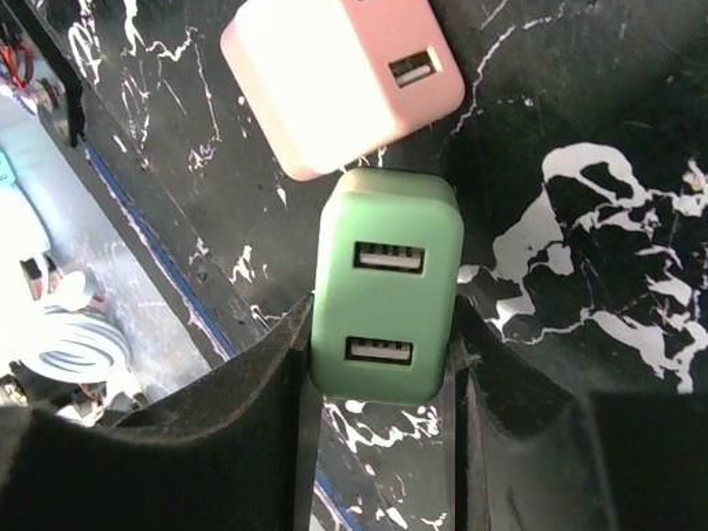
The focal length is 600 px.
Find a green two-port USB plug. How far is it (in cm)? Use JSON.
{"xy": [386, 286], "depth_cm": 11.1}
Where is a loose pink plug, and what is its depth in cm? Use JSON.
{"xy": [343, 52], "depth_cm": 11.4}
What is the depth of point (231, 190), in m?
0.240
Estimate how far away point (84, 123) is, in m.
0.354
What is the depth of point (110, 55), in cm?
26.5
